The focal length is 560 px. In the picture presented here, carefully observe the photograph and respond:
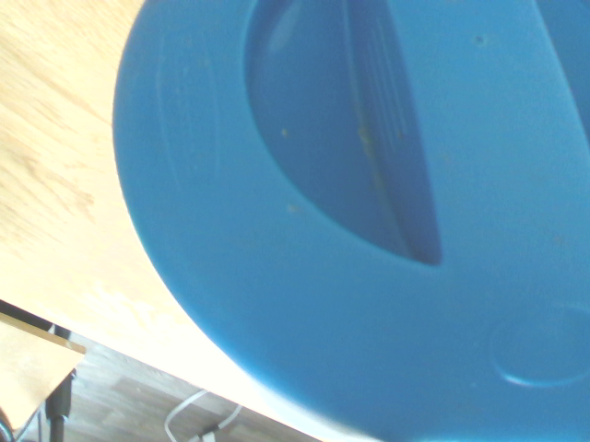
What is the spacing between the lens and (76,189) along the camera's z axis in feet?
1.235

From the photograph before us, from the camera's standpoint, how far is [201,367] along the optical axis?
501 millimetres

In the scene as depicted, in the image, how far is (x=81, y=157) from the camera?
0.365m

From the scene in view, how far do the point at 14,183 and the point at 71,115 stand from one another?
6.1 cm

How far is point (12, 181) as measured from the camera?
14.26 inches

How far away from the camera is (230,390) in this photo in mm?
530

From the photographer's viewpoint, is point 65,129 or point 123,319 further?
point 123,319

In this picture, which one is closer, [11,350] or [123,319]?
[123,319]

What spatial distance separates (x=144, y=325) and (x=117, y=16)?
24.4cm

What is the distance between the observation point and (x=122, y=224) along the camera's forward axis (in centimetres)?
39.9

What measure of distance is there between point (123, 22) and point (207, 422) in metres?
1.677

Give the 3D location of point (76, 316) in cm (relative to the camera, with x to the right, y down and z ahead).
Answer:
(-16.9, 7.8, 43.4)

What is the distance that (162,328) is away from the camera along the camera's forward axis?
46.1 cm

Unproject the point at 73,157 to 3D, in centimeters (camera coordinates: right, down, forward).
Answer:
(-14.4, -3.8, 36.4)

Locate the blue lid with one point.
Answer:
(351,230)

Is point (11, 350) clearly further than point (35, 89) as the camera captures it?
Yes

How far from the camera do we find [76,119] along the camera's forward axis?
1.149ft

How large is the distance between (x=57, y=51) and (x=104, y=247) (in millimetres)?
143
